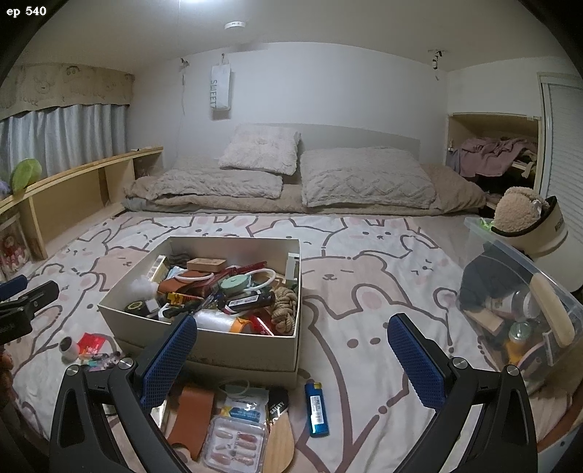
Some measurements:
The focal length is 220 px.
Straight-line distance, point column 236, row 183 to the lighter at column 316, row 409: 93.9 cm.
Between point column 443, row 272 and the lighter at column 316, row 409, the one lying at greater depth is point column 443, row 272.
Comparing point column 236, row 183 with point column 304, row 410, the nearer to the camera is point column 304, row 410.
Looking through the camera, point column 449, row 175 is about 104.0 cm away.
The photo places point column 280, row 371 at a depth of 25.5 cm.
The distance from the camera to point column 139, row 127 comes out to 113.1 cm.
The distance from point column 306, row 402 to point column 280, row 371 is 6.4 cm.
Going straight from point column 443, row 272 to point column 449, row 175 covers 87.7 cm.
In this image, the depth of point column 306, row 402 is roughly 25.4 cm.
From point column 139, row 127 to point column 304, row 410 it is 178.0 cm.
